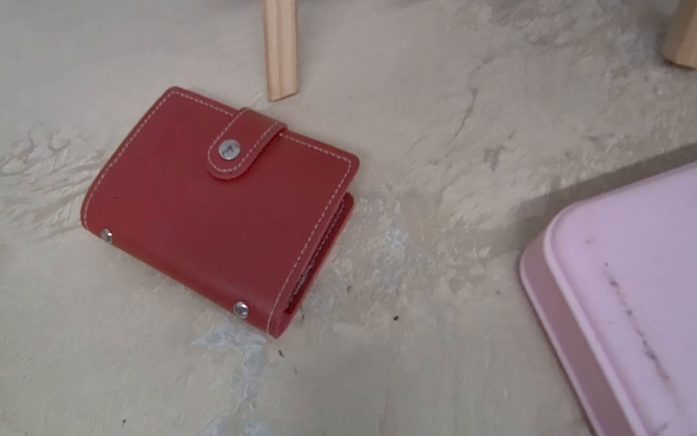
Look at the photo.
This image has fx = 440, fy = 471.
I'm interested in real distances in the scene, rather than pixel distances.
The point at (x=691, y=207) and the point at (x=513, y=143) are 7.0 cm apart.
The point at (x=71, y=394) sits 16.6 cm from the camera.
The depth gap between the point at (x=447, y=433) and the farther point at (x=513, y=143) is 5.4 cm.
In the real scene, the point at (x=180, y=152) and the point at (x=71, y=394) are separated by 11.0 cm, point to point.
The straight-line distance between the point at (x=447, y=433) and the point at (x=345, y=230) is 8.7 cm.
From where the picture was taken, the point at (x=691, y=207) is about 16.6 cm away.
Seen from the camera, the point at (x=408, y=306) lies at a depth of 18.3 cm.
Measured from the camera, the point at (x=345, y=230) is 19.8 cm away.
